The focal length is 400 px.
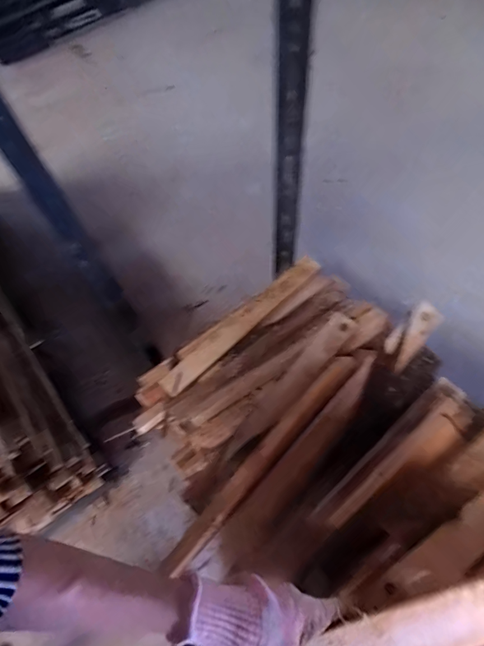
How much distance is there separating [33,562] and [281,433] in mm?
477

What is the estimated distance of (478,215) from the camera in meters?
1.45

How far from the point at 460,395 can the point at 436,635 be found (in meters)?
0.45

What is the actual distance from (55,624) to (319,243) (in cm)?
145.4

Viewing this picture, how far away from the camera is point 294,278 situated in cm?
100.6

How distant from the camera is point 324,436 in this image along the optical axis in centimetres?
71.8

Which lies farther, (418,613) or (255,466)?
(255,466)

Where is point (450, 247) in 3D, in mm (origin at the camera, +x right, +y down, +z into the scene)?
(768, -278, 1460)

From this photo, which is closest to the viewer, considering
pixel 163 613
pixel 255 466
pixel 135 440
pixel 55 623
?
pixel 55 623

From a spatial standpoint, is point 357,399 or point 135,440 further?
point 135,440

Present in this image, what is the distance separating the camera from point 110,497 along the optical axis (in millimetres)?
1156

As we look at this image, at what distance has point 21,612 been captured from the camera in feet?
0.97

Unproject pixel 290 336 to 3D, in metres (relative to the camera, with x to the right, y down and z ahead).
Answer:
(0.115, 0.033, 0.939)

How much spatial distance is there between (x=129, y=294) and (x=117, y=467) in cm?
63.1

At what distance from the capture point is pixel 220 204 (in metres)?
1.68

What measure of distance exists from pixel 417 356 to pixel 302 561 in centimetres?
44.9

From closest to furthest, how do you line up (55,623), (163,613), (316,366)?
(55,623)
(316,366)
(163,613)

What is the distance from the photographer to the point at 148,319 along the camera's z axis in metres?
1.57

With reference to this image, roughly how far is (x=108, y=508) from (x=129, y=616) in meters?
0.27

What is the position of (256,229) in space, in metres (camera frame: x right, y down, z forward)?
(0.064, -0.404, 1.702)

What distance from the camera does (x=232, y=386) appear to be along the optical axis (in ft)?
2.73

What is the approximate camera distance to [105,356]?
150.1 centimetres

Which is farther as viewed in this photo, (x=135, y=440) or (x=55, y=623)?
(x=135, y=440)
